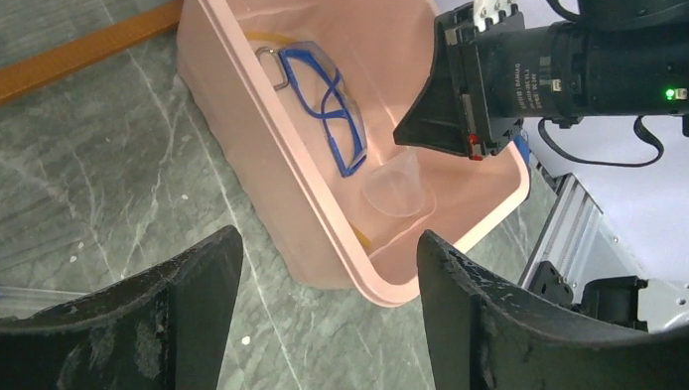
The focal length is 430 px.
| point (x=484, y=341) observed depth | 0.078 meters |
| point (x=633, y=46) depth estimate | 0.214 meters |
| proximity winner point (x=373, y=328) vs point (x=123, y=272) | Point (x=123, y=272) |
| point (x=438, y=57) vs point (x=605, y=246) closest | Point (x=438, y=57) |
